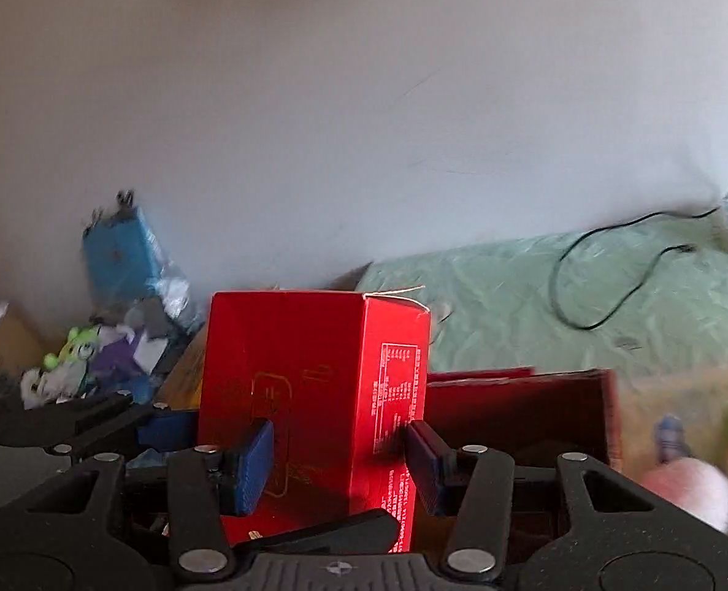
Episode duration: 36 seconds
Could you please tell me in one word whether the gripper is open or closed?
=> Open
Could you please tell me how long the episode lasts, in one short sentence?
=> The episode lasts 36 seconds.
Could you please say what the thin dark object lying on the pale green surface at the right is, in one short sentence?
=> It is a black cable.
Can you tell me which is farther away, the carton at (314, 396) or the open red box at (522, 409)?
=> the open red box
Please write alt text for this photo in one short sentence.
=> A black gripper with blue pads is positioned around a red box in front of a plain wall.
